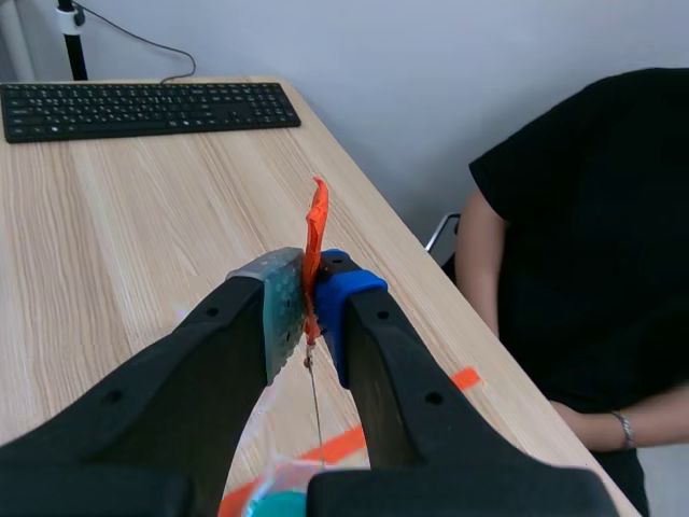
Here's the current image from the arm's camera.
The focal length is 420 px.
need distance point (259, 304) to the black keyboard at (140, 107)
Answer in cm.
66.2 cm
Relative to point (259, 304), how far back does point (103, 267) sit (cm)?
36.4 cm
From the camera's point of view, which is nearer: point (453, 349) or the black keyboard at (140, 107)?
point (453, 349)
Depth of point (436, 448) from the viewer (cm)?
5.8 cm
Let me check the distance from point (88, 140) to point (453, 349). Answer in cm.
57.0 cm
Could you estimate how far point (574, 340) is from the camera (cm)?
63.0 cm
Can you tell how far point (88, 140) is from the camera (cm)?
58.4 cm
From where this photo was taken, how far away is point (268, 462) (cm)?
38.0 cm
